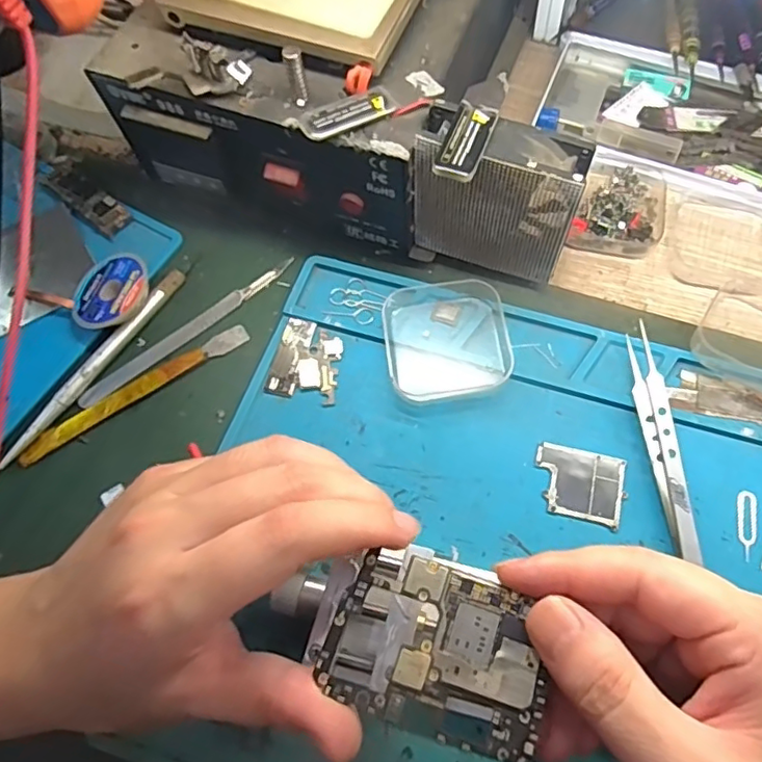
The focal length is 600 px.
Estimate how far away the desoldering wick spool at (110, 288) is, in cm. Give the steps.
Endpoints: (74, 293), (148, 293)
True span ~ 4.0 cm
Span in the image = 148 - 74 = 74 px
Depth = focal length * true span / span in the image = 600 * 4.0 / 74 = 32.4 cm
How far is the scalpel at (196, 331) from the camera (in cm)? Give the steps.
Endpoints: (78, 406), (292, 261)
True span ~ 14.2 cm
Span in the image = sqrt((292 - 78)**2 + (406 - 261)**2) = 258 px
Depth = focal length * true span / span in the image = 600 * 14.2 / 258 = 33.0 cm
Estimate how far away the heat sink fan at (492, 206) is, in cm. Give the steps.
Endpoints: (412, 150), (581, 198)
True span ~ 9.1 cm
Span in the image = sqrt((581 - 412)**2 + (198 - 150)**2) = 176 px
Depth = focal length * true span / span in the image = 600 * 9.1 / 176 = 31.0 cm
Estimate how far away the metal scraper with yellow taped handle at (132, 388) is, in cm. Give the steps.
Endpoints: (17, 460), (245, 329)
True span ~ 13.7 cm
Span in the image = sqrt((245 - 17)**2 + (460 - 329)**2) = 263 px
Depth = focal length * true span / span in the image = 600 * 13.7 / 263 = 31.3 cm
